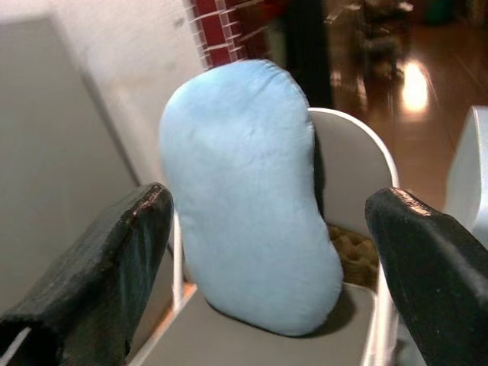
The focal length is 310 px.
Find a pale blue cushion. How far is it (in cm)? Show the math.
Position in the image: (248, 191)
Endpoints: (221, 66), (275, 332)
Size in pixels = √((275 - 221)² + (332 - 66)²) = 271 px
Real size ≈ 45.5 cm
Distance from the camera = focal length × real size / size in pixels = 310 × 45.5 / 271 = 52.0 cm
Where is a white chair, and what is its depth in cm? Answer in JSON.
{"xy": [354, 164], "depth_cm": 47.3}
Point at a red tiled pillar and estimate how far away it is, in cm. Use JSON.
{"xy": [225, 27], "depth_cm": 51.7}
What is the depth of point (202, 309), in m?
0.629
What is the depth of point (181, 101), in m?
0.541
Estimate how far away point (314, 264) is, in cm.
45.2
